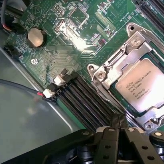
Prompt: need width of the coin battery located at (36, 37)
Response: Approx. 2.3cm

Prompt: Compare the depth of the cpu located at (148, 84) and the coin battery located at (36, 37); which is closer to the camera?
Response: The cpu

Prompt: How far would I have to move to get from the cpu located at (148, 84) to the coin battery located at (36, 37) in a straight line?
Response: Approx. 12.6cm

